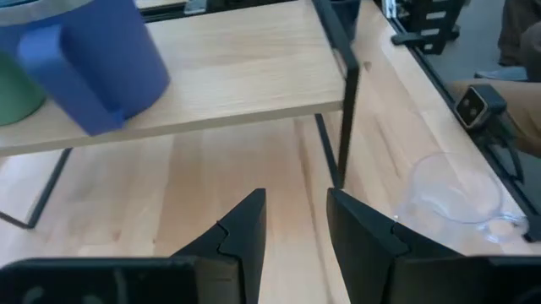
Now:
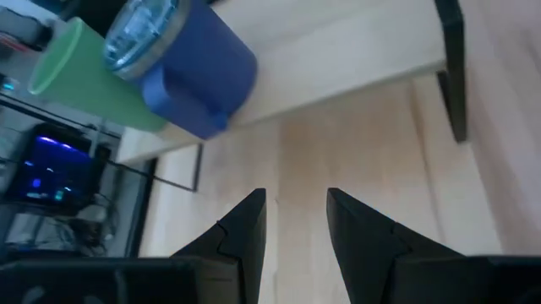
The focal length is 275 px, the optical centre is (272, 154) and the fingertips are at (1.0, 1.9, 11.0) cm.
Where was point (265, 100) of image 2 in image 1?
[170, 112]
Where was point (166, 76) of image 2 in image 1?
[63, 37]
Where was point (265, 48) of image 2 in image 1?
[183, 66]
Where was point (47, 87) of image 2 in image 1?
out of view
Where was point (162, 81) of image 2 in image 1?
[57, 40]
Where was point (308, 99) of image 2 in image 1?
[216, 115]
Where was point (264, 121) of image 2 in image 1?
[166, 129]
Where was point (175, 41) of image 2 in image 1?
[81, 8]
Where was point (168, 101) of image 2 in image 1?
[60, 65]
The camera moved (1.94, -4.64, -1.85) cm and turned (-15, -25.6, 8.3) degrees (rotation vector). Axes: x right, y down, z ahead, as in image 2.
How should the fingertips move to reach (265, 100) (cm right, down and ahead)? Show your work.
Same point in image 1: (170, 112)
Lens distortion: small
Corrected for the turn = (170, 112) rotated by (15, 25.6, -8.3) degrees = (285, 45)
Shift in y = 45 - 100 = -55 px
Pixels from centre = 45 - 154 = -109 px
Depth = (focal length * move down - pixels from centre * move ahead) / shift = (275 * (-4.64) - (-109) * (-1.85)) / (-55) = (-1276 - 201.65) / (-55) = -1477.65 / (-55) = 26.9 cm
Right of the camera = (x - centre x) * depth / focal length = (265 - 272) * 26.9 / 275 = -0.7 cm
Down from the camera = (y - centre y) * depth / focal length = (100 - 154) * 26.9 / 275 = -5.3 cm
From the fingertips = (right, down, depth) - fingertips = (-0.7, -5.3, 26.9) - (1.0, 1.9, 11.0) = (-1.7, -7.2, 15.9) cm
Between the fingers? no
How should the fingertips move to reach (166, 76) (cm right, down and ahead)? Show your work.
Same point in image 1: (63, 37)
Lens distortion: small
Corrected for the turn = (63, 37) rotated by (15, 25.6, -8.3) degrees = (185, -1)
Shift in y = -1 - 76 = -77 px
Pixels from centre = -1 - 154 = -155 px
Depth = (focal length * move down - pixels from centre * move ahead) / shift = (275 * (-4.64) - (-155) * (-1.85)) / (-77) = (-1276 - 286.75) / (-77) = -1562.75 / (-77) = 20.3 cm
Right of the camera = (x - centre x) * depth / focal length = (166 - 272) * 20.3 / 275 = -7.8 cm
Down from the camera = (y - centre y) * depth / focal length = (76 - 154) * 20.3 / 275 = -5.8 cm
From the fingertips = (right, down, depth) - fingertips = (-7.8, -5.8, 20.3) - (1.0, 1.9, 11.0) = (-8.8, -7.7, 9.3) cm
Between the fingers? no
